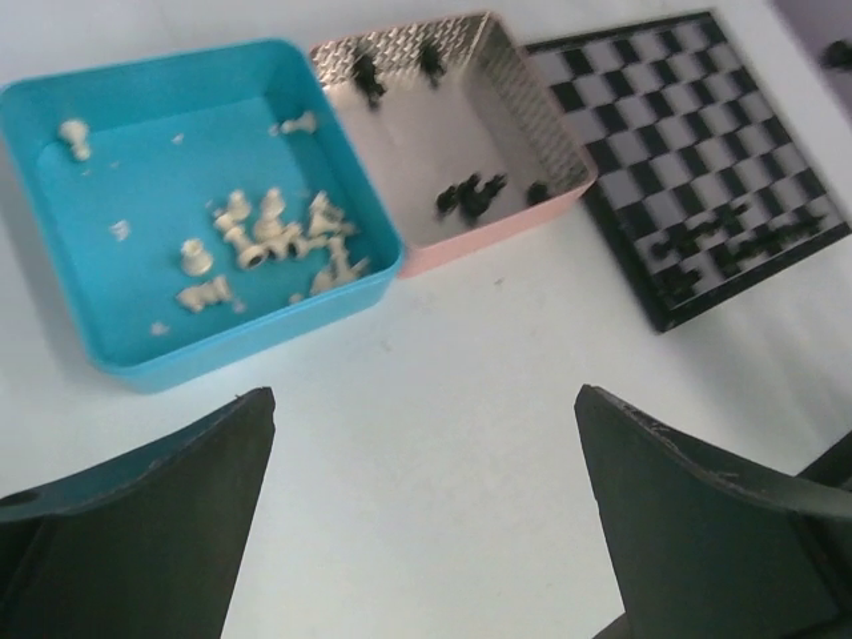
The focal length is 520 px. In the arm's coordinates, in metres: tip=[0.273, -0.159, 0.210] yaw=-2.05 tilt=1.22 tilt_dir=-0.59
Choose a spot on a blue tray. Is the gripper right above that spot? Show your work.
Blue tray: pixel (152, 179)
Where the gripper would land: (343, 446)
Gap right in the picture ≈ -0.137 m
Gap up in the picture ≈ 0.173 m
Picture right, in the arm's axes = (cos(yaw), sin(yaw)) = (cos(-2.05), sin(-2.05)) = (-0.461, -0.887)
Picture up, in the arm's axes = (-sin(yaw), cos(yaw)) = (0.887, -0.461)
Move = gap right · picture right + gap up · picture up = -0.137 · (-0.461, -0.887) + 0.173 · (0.887, -0.461) = (0.217, 0.042) m
Target = tip + move = (0.273, -0.159) + (0.217, 0.042) = (0.490, -0.117) m
Length of the move = √(0.217² + 0.042²) = 0.221 m
Lined up (within 0.02 m)? 0.221 ≥ 0.02, so no
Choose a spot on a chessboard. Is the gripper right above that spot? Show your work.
Chessboard: pixel (706, 200)
Where the gripper would land: (343, 446)
Gap right in the picture ≈ 0.317 m
Gap up in the picture ≈ 0.222 m
Picture right, in the arm's axes = (cos(yaw), sin(yaw)) = (cos(-2.05), sin(-2.05)) = (-0.461, -0.887)
Picture up, in the arm's axes = (-sin(yaw), cos(yaw)) = (0.887, -0.461)
Move = gap right · picture right + gap up · picture up = 0.317 · (-0.461, -0.887) + 0.222 · (0.887, -0.461) = (0.051, -0.384) m
Target = tip + move = (0.273, -0.159) + (0.051, -0.384) = (0.324, -0.543) m
Length of the move = √(0.051² + (-0.384)²) = 0.387 m
Lined up (within 0.02 m)? 0.387 ≥ 0.02, so no
